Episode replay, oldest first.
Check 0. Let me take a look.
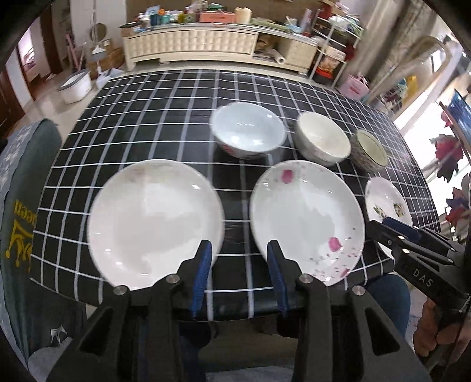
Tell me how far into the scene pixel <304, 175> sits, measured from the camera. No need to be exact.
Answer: 26 centimetres
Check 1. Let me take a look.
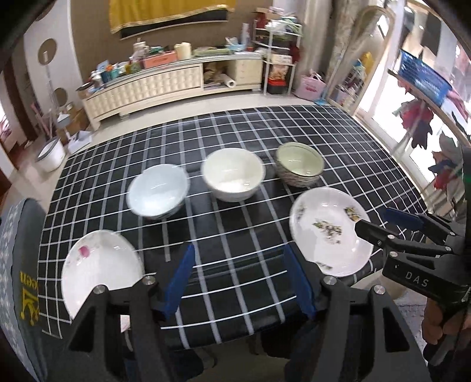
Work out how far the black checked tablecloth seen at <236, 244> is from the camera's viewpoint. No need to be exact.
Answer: 28 centimetres
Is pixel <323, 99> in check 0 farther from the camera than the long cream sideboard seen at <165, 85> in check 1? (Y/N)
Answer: N
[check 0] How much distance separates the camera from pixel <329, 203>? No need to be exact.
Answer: 26 centimetres
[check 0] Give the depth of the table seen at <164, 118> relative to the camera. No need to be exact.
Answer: 29 centimetres
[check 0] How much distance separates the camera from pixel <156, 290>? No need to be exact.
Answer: 7 centimetres
